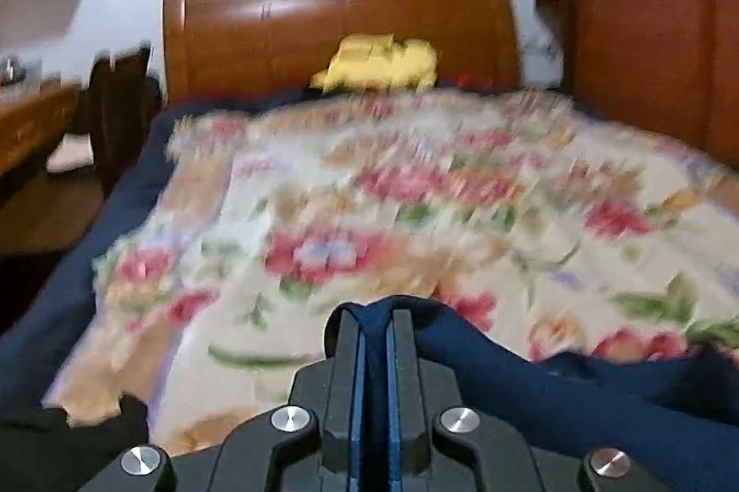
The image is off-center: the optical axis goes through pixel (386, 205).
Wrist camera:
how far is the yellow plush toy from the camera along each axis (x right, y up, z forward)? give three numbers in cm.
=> -1.6, 49.5, 158.1
